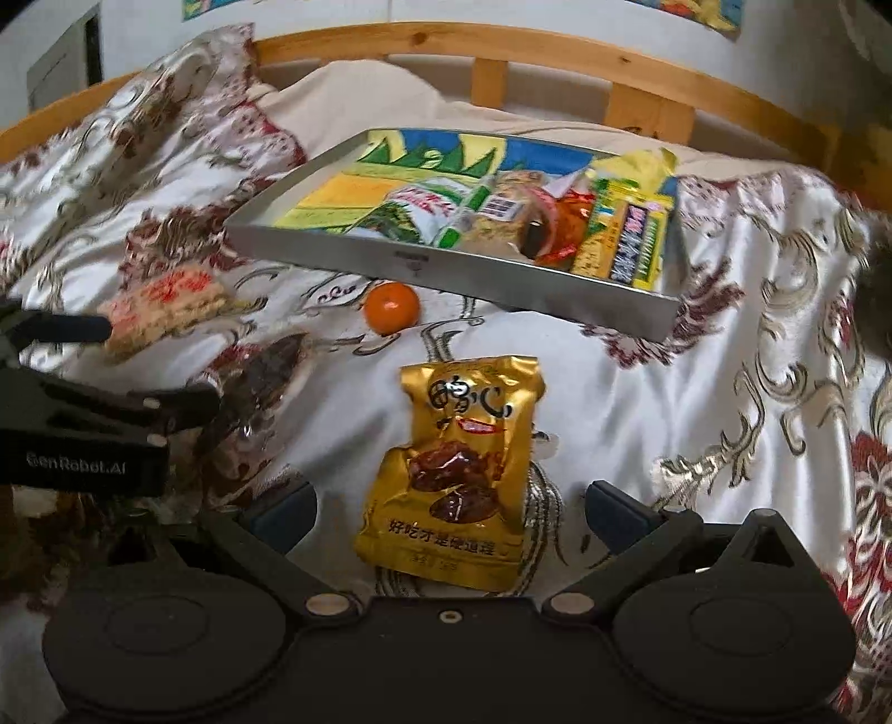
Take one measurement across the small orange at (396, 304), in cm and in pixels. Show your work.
Real span: about 3.4 cm
Edges: (365, 320), (417, 294)
Span in the image = sqrt((417 - 365)^2 + (320 - 294)^2) = 58 px
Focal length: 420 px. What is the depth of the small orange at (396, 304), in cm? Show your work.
Depth = focal length * real span / span in the image = 420 * 3.4 / 58 = 24.6 cm
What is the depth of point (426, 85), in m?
0.455
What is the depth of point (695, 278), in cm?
26.3
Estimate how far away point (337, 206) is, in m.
0.366
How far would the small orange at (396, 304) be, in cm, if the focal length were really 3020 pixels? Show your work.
Depth = focal length * real span / span in the image = 3020 * 3.4 / 58 = 177.0 cm
